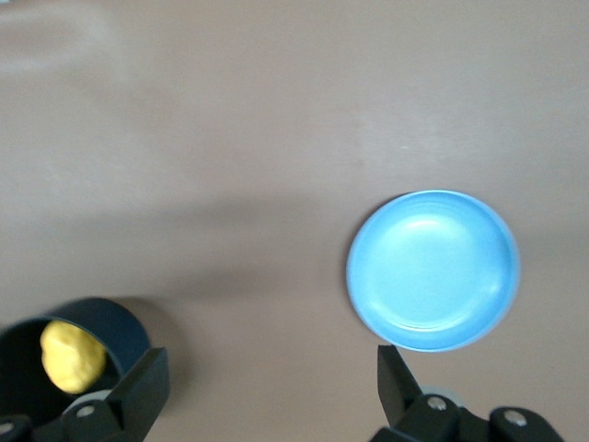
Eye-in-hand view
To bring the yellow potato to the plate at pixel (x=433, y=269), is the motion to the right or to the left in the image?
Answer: right
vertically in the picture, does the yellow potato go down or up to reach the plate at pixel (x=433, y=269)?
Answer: up
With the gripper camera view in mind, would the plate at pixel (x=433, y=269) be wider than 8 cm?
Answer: yes
